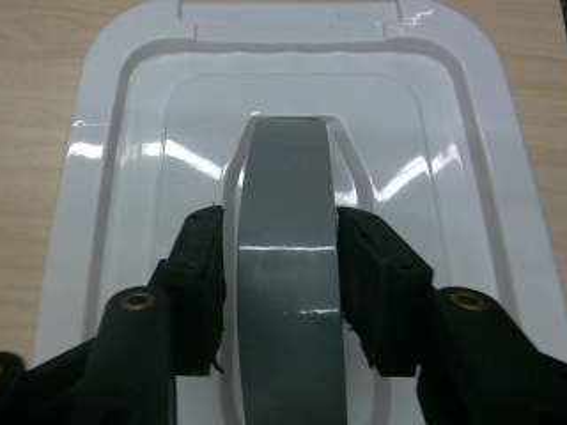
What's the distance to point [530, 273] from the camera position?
13.8 cm
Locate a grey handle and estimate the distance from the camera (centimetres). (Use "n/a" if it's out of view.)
[286, 220], 9.2 cm
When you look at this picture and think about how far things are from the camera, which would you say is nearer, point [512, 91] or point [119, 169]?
point [119, 169]
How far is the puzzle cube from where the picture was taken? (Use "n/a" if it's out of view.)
n/a
